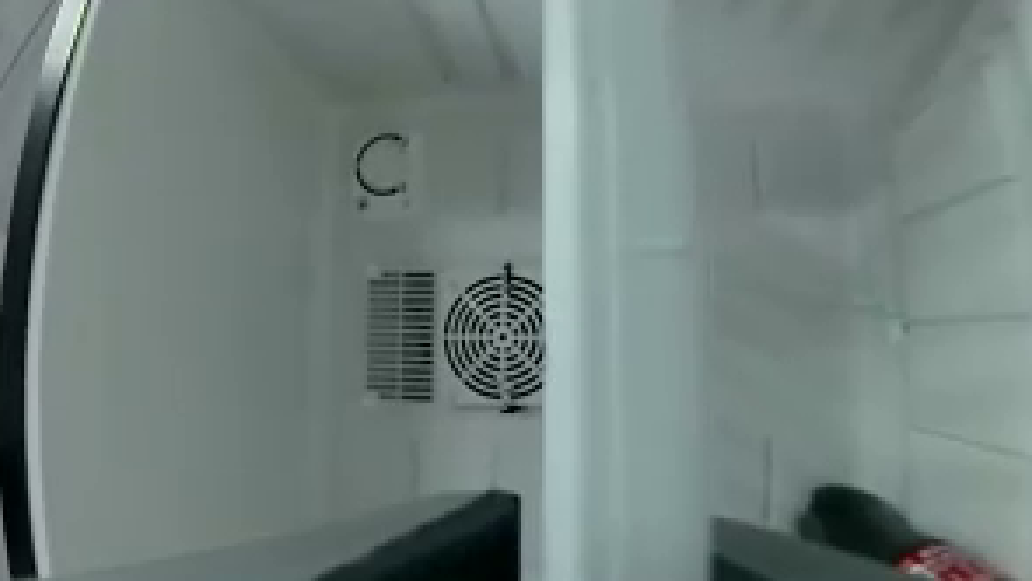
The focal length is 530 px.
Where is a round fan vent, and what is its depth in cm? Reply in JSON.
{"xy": [498, 334], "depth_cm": 34.8}
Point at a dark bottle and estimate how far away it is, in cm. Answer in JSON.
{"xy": [935, 558], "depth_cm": 18.2}
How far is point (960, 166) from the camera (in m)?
0.236
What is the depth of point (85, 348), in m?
0.171
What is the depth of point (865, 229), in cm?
31.9
